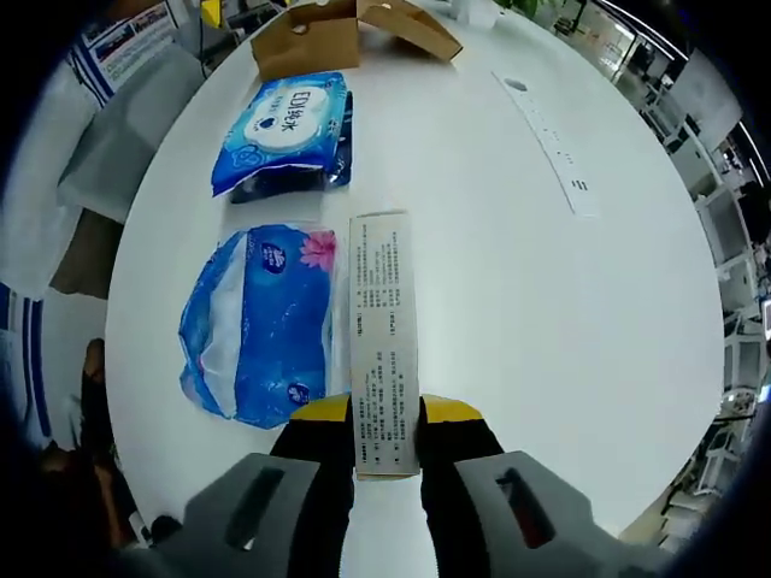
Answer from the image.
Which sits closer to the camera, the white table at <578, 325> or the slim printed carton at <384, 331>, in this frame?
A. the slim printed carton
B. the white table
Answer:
A
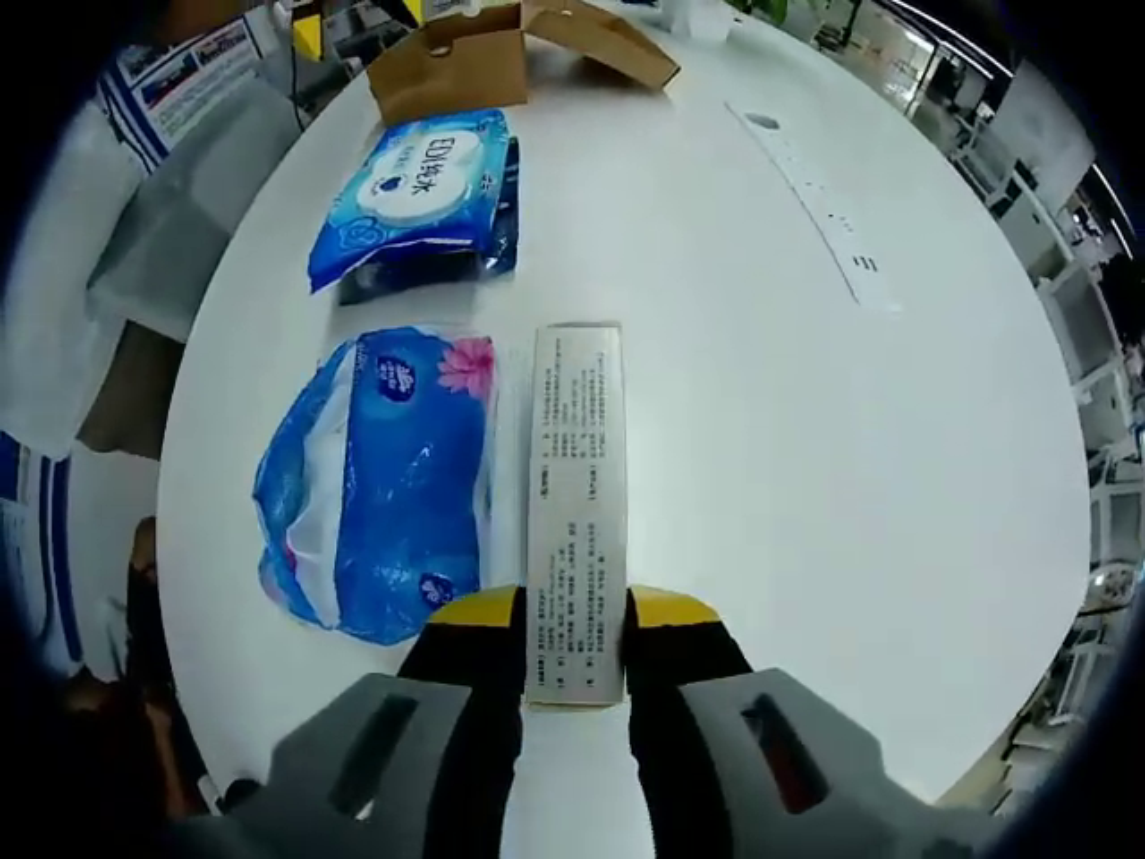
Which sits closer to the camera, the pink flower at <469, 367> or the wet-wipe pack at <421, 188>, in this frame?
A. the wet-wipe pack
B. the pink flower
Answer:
B
